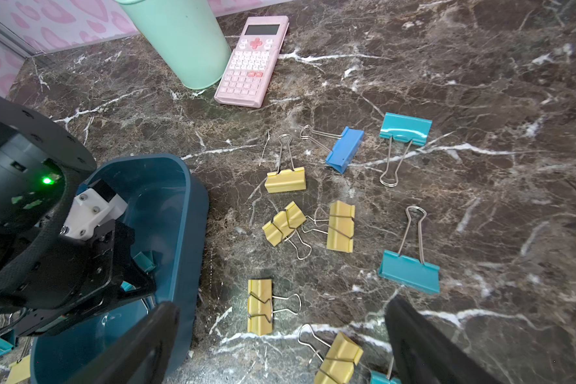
In camera coordinates, the blue clip at (342, 153) has a depth of 0.267 metres.
Measured along the approach axis, the fingertips are short of the teal binder clip at (416, 273) by 0.096 metres.
You point straight at the pink calculator after moving 0.052 metres left and 0.086 metres up.
